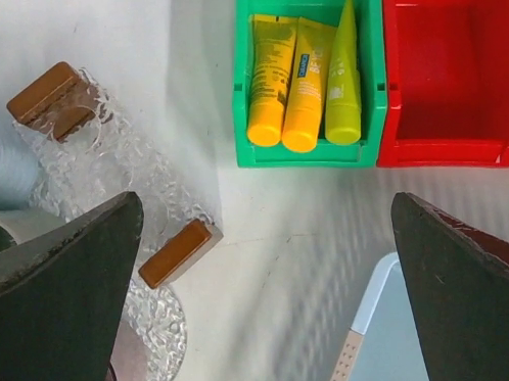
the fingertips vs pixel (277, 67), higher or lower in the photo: Lower.
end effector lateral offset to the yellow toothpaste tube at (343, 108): Right: 6.2 cm.
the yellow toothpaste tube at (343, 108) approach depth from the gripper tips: 17.1 cm.
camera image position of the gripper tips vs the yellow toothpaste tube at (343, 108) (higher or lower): Lower.
